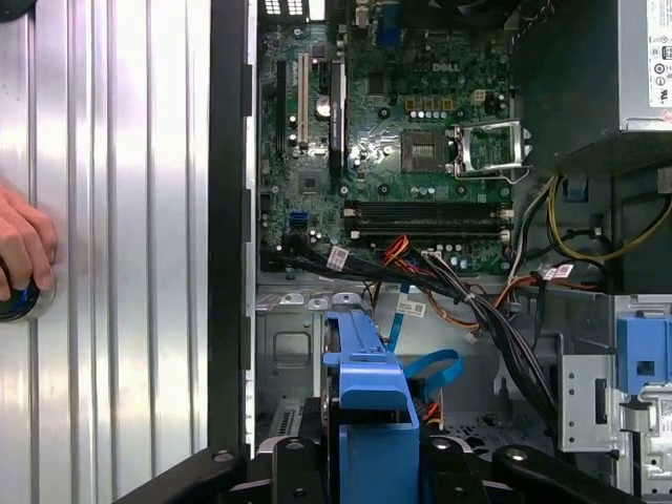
Of the blue carrier located at (x=368, y=391) and point (x=560, y=289), the shallower in depth is the blue carrier located at (x=368, y=391).
The camera depth at point (x=88, y=368) is 42 cm.
Straight-line distance, point (x=445, y=450) to point (x=84, y=166): 44 cm.
